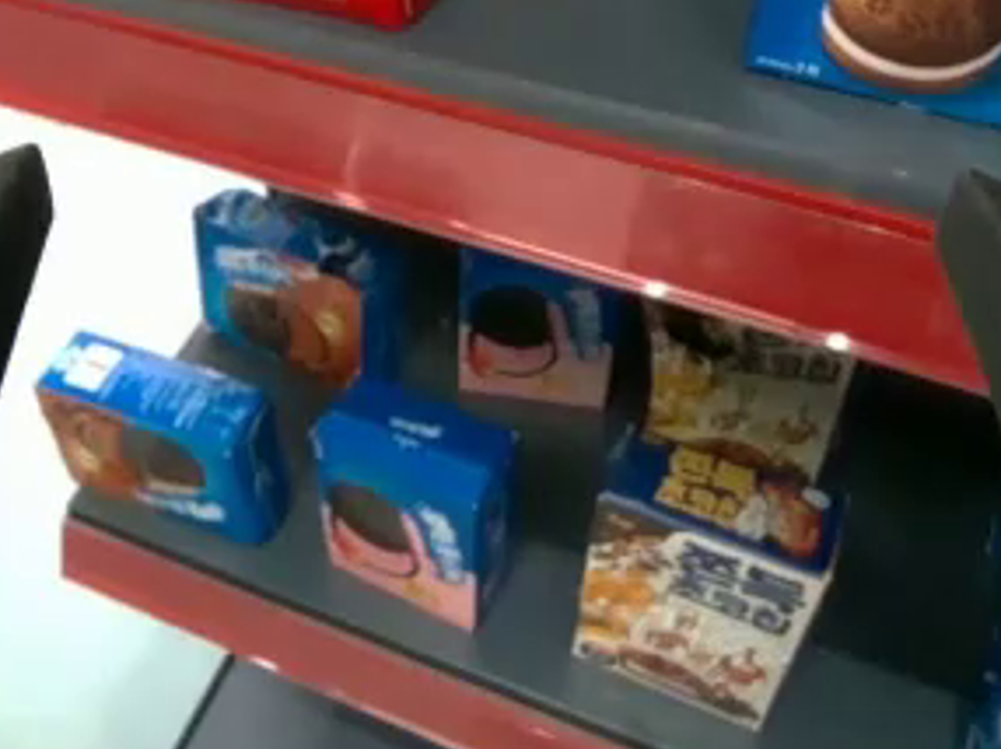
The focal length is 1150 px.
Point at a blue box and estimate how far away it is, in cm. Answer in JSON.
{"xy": [166, 428], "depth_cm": 64.3}
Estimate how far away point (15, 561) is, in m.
1.195
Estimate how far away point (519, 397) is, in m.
0.748
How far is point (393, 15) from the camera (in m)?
0.350
